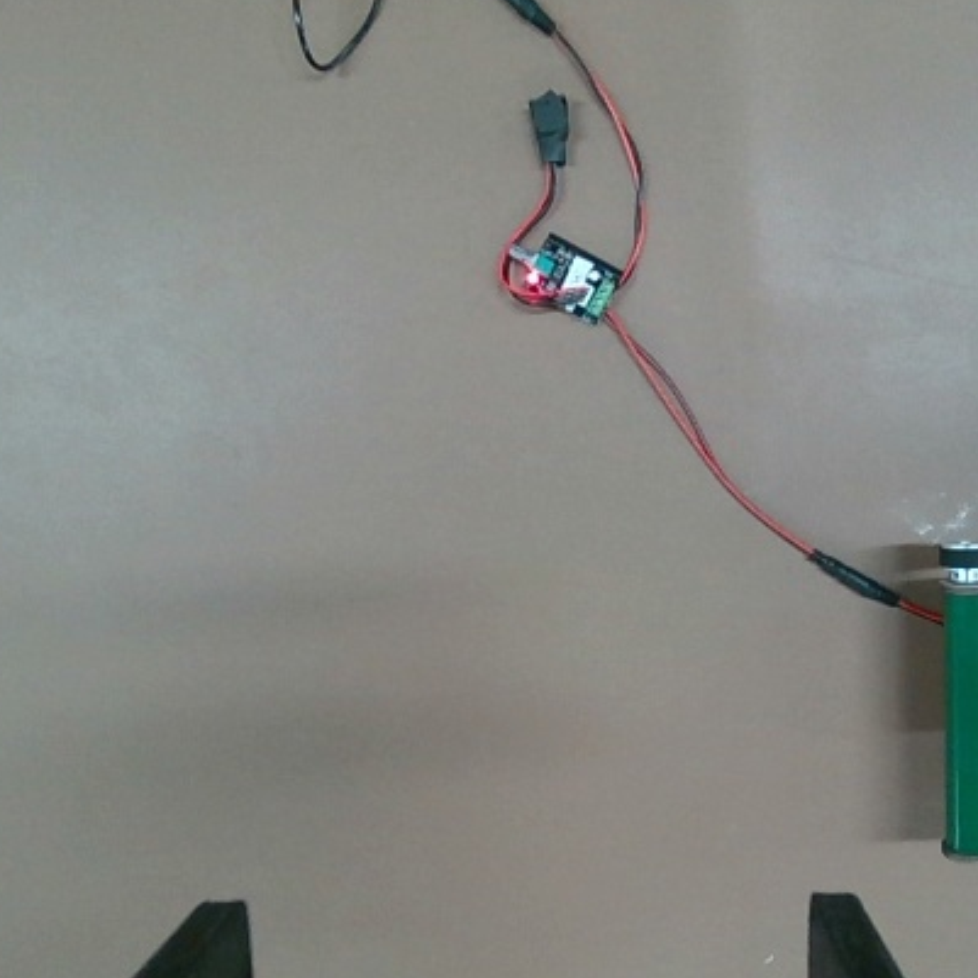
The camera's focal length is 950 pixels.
how far to strafe and how far to raise or lower to aim at the small circuit board at (579, 281)
Answer: 0.000 meters to the right, 0.190 meters up
How much distance separates the camera from the small circuit board at (579, 281)?
Answer: approximately 0.545 meters
